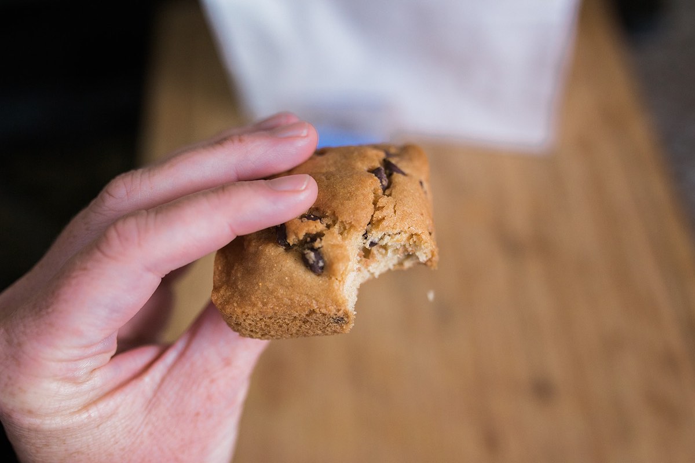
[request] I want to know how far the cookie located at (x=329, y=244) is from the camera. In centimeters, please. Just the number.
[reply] 19.4
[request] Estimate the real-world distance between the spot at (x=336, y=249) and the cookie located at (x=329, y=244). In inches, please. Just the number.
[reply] 0.1
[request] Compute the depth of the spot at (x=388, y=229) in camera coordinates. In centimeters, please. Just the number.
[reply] 19.7
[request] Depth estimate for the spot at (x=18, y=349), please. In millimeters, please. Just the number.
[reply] 180
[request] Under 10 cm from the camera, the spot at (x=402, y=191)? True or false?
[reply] false
